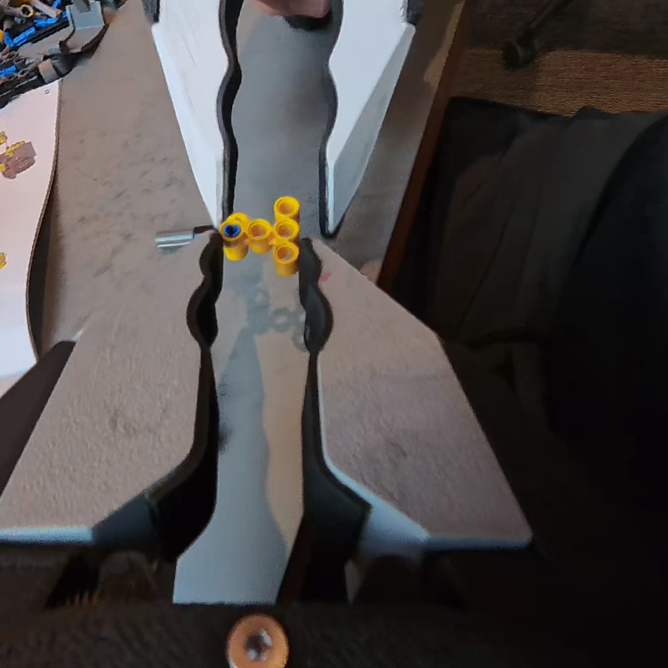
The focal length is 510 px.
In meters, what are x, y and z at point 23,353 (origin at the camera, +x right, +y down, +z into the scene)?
(-0.118, 0.007, 0.180)

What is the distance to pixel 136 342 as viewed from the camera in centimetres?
9.0

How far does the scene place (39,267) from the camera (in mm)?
205

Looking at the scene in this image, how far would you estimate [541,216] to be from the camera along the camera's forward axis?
28.4 centimetres

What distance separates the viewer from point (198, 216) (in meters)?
0.204

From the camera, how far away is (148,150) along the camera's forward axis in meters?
0.225

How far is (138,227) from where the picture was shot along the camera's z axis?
0.206m

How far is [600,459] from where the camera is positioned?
0.672 ft

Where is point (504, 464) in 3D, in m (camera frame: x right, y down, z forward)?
(0.023, 0.017, 0.078)

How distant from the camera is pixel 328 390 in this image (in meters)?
0.086

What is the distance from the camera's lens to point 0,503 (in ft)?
0.209

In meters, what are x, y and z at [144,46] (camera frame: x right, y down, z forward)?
(-0.107, -0.161, 0.261)
